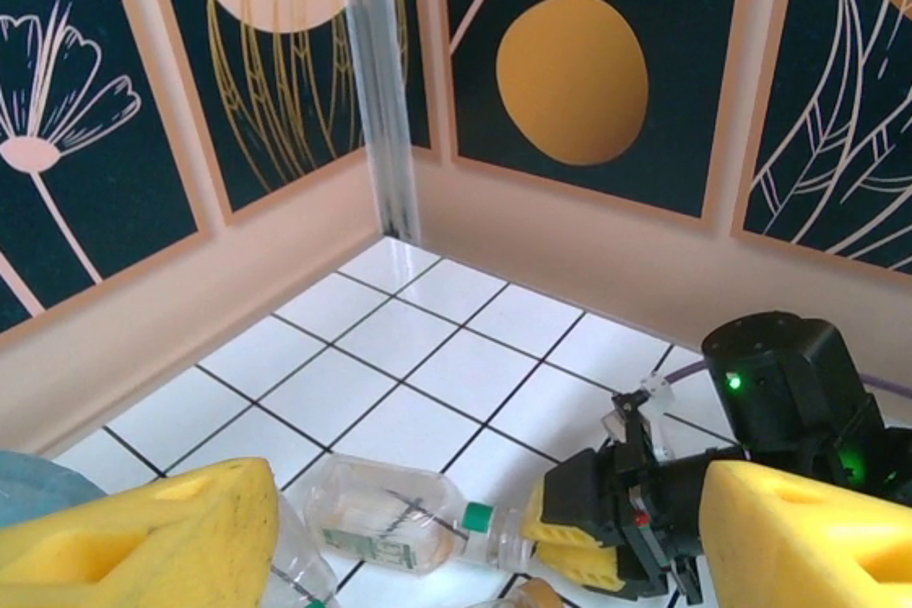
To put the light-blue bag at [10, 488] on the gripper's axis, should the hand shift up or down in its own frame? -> You'd move down.
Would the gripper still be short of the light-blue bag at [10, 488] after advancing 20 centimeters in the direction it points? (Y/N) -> N.
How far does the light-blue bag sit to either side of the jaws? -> I'd say 15.6 centimeters to the left.
